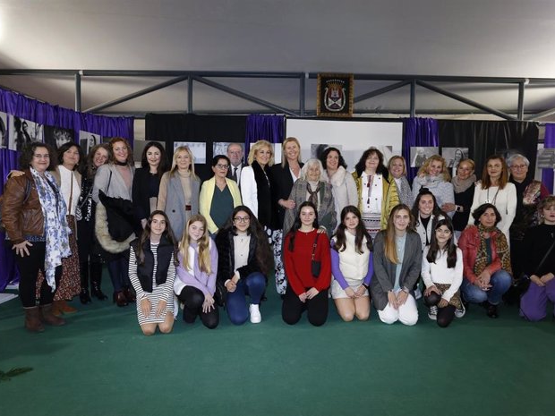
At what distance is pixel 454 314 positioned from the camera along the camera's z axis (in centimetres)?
344

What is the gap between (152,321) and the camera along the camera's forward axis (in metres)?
3.10

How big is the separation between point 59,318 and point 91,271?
757mm

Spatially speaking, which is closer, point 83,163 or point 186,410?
point 186,410

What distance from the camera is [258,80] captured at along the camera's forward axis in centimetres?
633

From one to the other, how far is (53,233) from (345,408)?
2577 mm

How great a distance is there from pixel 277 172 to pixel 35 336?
2525 mm

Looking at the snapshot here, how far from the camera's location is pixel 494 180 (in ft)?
13.3

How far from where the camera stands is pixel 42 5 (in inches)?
144

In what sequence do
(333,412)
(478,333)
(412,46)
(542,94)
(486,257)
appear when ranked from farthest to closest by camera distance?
(542,94) > (412,46) > (486,257) > (478,333) > (333,412)

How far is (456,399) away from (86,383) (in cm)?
214

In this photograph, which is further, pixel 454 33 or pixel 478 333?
pixel 454 33

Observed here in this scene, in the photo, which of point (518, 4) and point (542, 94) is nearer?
point (518, 4)

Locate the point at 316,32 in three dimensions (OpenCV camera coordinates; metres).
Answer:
(0.43, -1.94, 4.29)

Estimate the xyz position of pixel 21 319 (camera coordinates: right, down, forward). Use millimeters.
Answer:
(-2249, 985, 3450)

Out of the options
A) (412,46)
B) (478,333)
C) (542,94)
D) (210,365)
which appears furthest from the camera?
(542,94)

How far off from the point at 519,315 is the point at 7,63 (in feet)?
23.2

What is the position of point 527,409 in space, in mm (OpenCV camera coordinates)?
(1341, 1079, 2068)

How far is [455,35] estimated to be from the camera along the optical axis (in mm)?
4290

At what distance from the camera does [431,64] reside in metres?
5.42

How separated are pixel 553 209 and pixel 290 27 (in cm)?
321

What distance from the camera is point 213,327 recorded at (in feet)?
10.7

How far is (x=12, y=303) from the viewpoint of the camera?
12.9ft
